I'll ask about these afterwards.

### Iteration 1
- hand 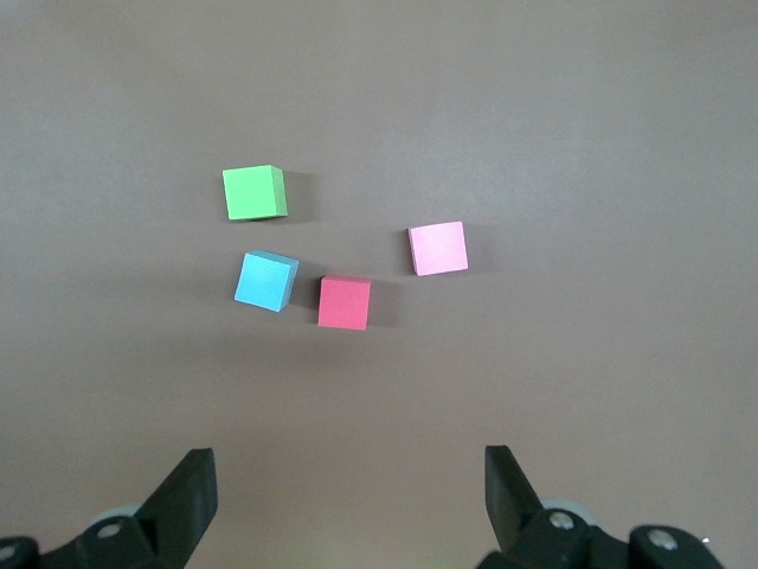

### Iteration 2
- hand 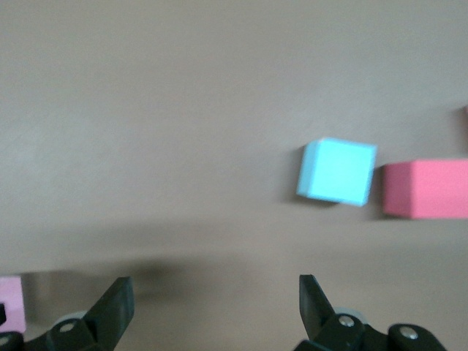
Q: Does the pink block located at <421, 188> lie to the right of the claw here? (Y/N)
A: Y.
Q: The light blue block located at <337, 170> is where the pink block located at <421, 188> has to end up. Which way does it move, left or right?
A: Left.
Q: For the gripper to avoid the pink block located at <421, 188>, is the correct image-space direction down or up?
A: Down.
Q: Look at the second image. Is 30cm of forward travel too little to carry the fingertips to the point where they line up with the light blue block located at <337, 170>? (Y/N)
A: N.
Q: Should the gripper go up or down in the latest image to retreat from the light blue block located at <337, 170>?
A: Down.
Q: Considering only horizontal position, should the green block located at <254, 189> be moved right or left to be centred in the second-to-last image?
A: Right.
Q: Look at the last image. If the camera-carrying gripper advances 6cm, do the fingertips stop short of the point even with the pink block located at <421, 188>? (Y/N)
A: Y.
